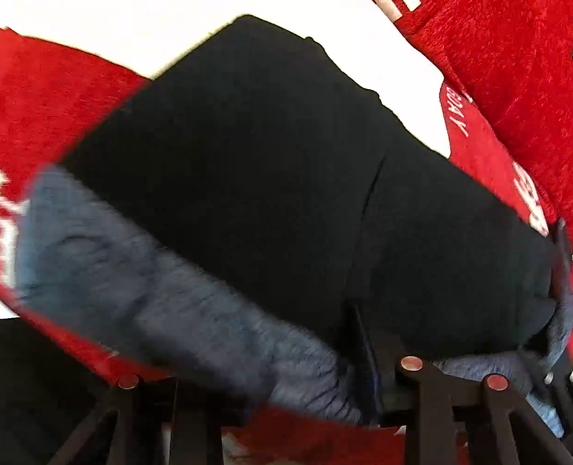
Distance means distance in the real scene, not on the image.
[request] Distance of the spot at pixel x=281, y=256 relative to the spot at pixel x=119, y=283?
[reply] 2.3 inches
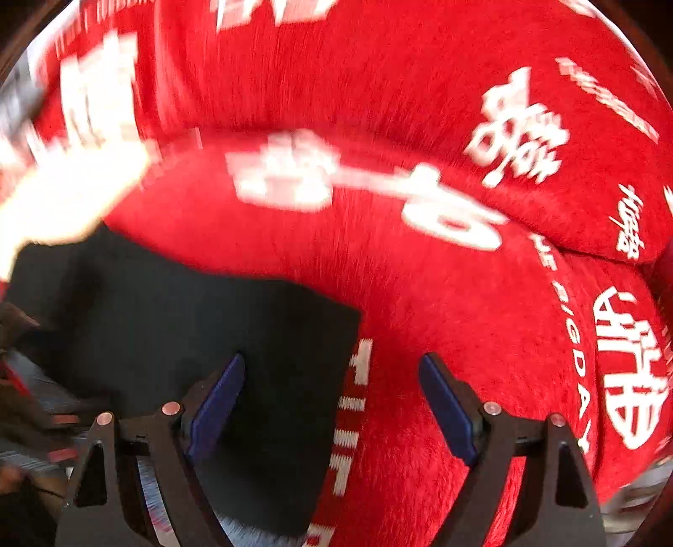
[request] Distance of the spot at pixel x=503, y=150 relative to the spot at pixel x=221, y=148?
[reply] 16.6 inches
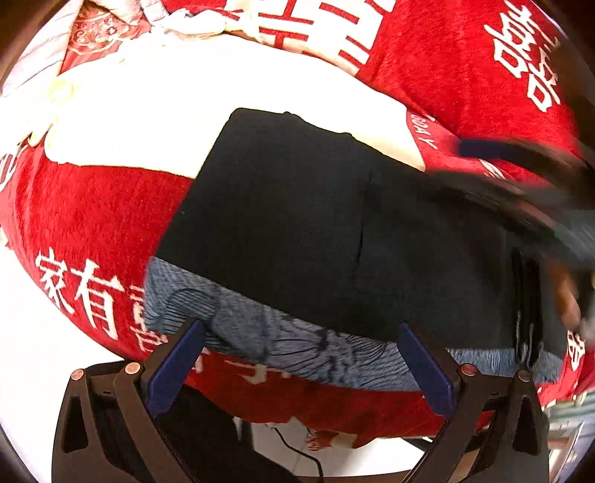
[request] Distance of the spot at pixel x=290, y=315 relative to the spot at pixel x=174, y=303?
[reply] 2.4 inches
